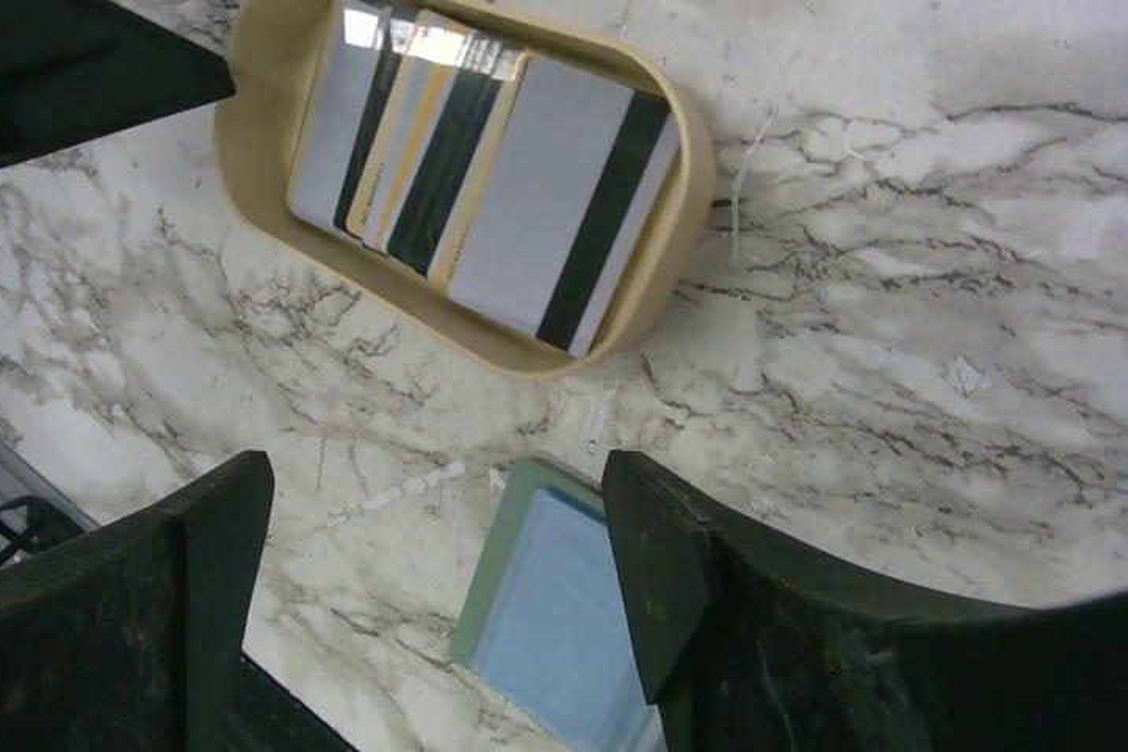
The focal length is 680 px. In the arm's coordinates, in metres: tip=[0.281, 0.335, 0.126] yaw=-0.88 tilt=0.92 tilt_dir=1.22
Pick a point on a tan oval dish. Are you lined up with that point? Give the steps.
Tan oval dish: at (278, 35)
Where the gripper would land, going straight down: (621, 400)
Error right in the picture ≈ -0.125 m
Error up in the picture ≈ 0.139 m
Picture right, in the arm's axes = (cos(yaw), sin(yaw)) = (cos(-0.88), sin(-0.88)) = (0.637, -0.771)
Picture up, in the arm's axes = (-sin(yaw), cos(yaw)) = (0.771, 0.637)
Move = error right × picture right + error up × picture up = -0.125 × (0.637, -0.771) + 0.139 × (0.771, 0.637) = (0.028, 0.185) m
Target = tip + move = (0.281, 0.335) + (0.028, 0.185) = (0.309, 0.520) m
Distance to move = √(0.028² + 0.185²) = 0.187 m
Lined up (within 0.02 m)? 0.187 ≥ 0.02, so no
